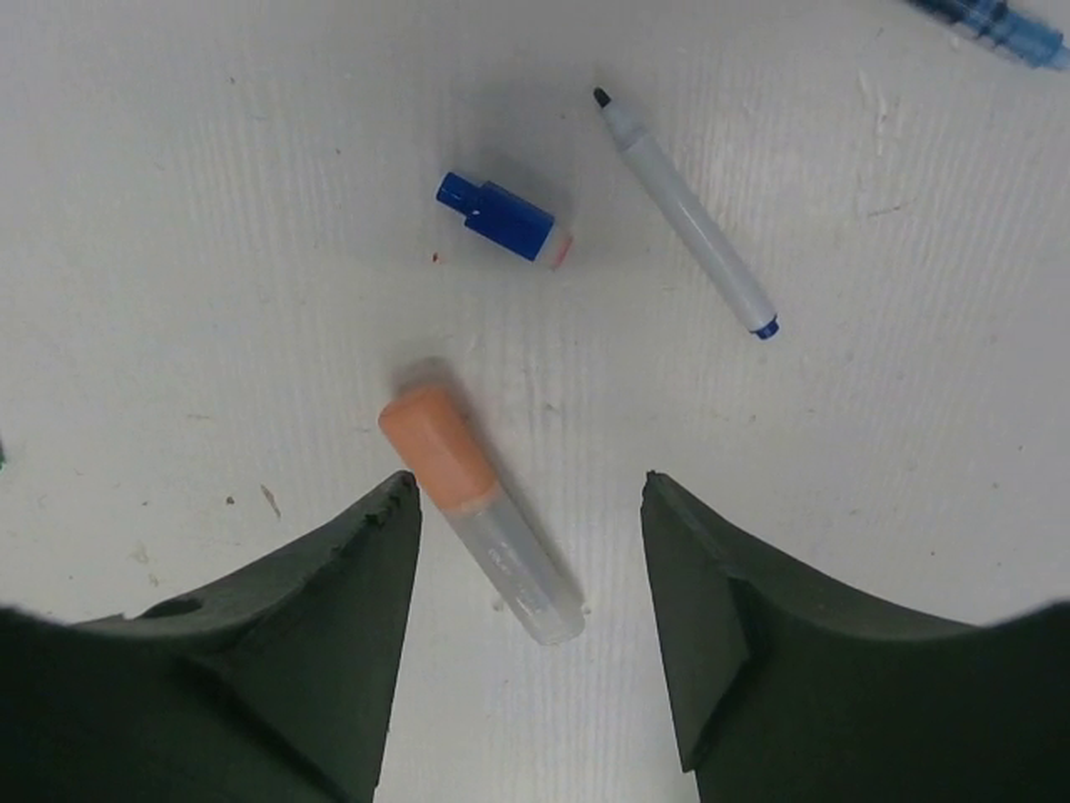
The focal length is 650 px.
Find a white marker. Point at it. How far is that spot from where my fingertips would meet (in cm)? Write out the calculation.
Where the fingertips would meet: pixel (531, 483), depth ≈ 14.9 cm
White marker: pixel (681, 208), depth ≈ 18.5 cm
Ahead = object depth - fingertip depth = 18.5 - 14.9 = 3.6 cm
Right of the fingertips ≈ 4.2 cm
Down from the fingertips ≈ -7.4 cm
Total distance = √(ahead² + right² + down²) = √(3.6² + 4.2² + (-7.4)²) = 9.2 cm
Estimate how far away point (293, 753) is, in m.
0.07
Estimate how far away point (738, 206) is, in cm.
18.8
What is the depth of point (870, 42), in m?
0.17
